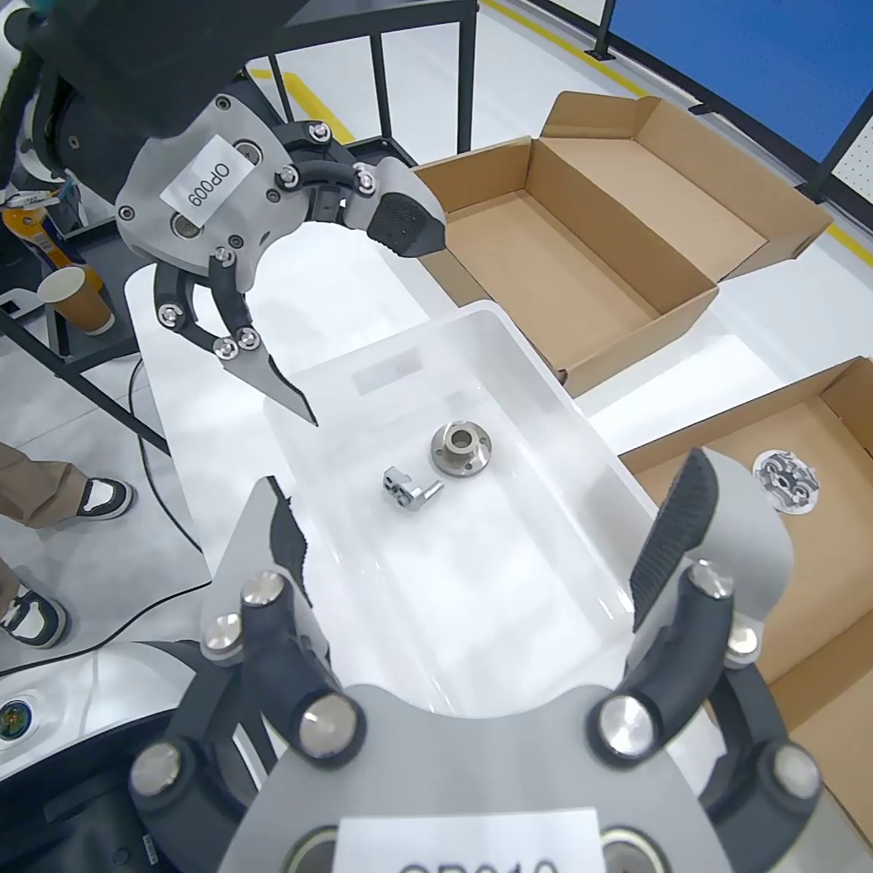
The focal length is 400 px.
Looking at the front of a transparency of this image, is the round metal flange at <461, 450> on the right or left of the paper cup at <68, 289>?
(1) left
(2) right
2
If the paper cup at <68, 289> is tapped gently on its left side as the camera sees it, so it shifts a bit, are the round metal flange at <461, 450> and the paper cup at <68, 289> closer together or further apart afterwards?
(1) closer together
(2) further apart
1
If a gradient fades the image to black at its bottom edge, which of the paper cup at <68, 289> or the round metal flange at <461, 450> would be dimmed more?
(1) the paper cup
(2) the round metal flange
2
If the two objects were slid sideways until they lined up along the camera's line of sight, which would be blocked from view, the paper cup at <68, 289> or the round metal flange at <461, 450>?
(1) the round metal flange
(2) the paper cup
2
